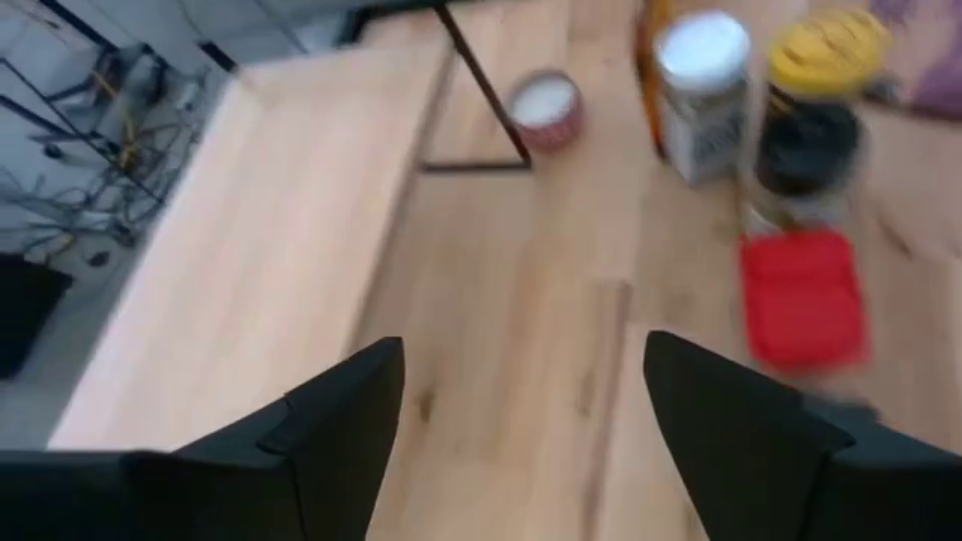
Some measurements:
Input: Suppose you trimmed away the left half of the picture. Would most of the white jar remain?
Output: Yes
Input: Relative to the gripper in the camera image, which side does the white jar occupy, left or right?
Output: Right
